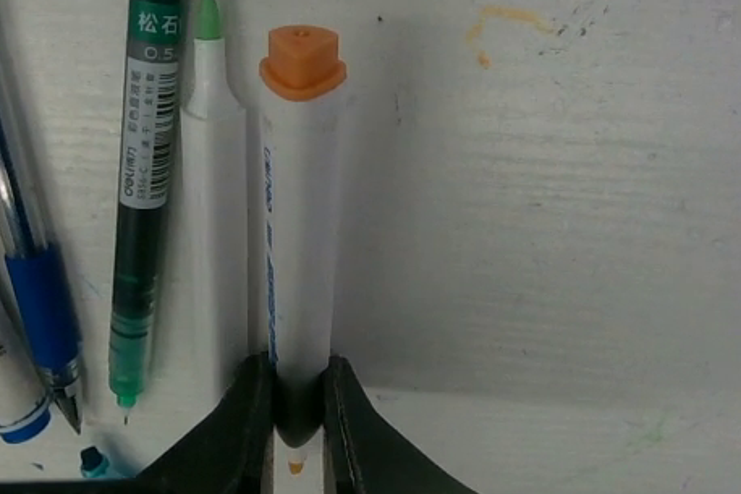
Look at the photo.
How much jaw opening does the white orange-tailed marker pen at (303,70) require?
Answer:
Somewhere near 13 millimeters.
